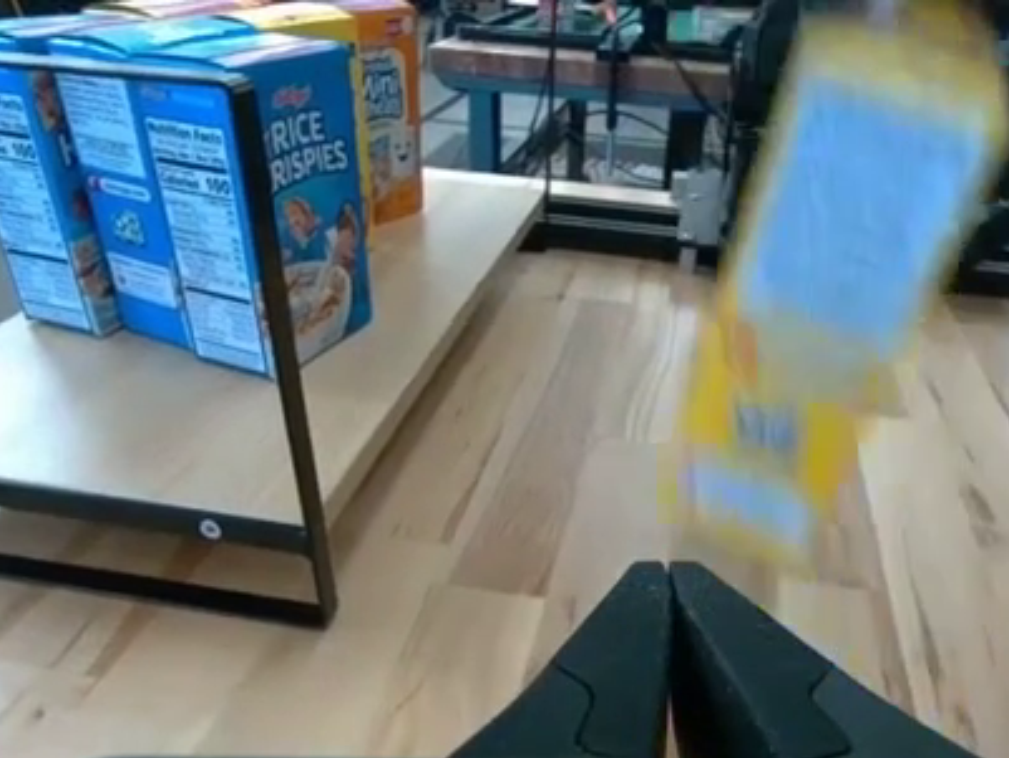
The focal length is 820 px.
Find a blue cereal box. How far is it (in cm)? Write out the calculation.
Pixel: (298, 71)
Endpoints: (168, 222), (358, 182)
Apparent size = sqrt((358 - 168)**2 + (222 - 182)**2) = 194 px
Physical size ~ 7.8 cm
Distance = focal length * physical size / apparent size = 820 * 7.8 / 194 = 33.0 cm
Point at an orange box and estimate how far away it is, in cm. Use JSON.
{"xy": [391, 190], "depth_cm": 50.4}
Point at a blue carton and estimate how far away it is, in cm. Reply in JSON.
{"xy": [106, 127], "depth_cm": 30.6}
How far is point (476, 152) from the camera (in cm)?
168.9
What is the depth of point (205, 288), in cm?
32.6
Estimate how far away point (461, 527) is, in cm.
33.8
